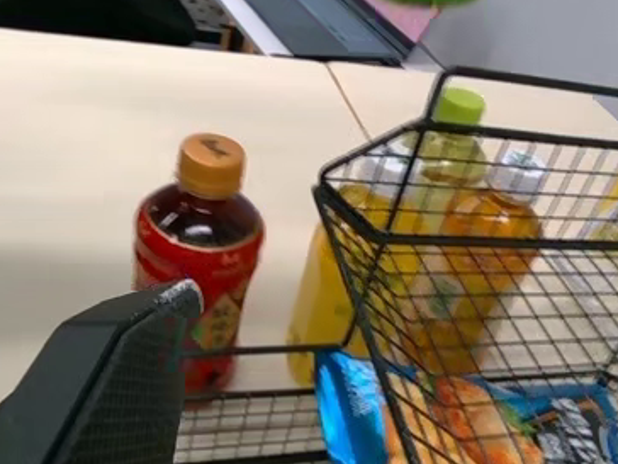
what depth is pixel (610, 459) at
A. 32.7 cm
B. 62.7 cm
A
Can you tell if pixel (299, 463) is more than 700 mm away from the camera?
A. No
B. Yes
A
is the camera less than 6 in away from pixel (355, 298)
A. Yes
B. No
B
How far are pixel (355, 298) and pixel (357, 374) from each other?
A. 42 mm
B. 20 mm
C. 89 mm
C
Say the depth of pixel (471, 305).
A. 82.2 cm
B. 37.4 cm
B
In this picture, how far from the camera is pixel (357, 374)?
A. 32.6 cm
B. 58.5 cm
A
